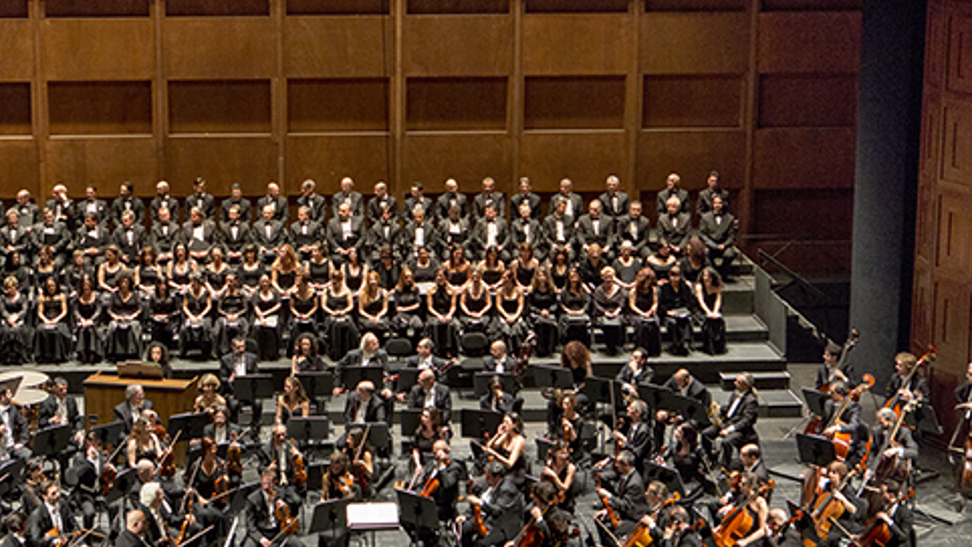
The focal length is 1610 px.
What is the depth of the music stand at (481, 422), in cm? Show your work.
Edges: (459, 416), (502, 420)
True span ≈ 37.6 cm
Span in pixels = √((502 - 459)² + (420 - 416)²) = 43 px
Distance = focal length × true span / span in pixels = 1610 × 37.6 / 43 = 1407.8 cm
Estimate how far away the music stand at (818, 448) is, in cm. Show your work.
Edges: (797, 449), (835, 449)
True span ≈ 31.1 cm
Span in pixels = 835 - 797 = 38 px
Distance = focal length × true span / span in pixels = 1610 × 31.1 / 38 = 1317.7 cm
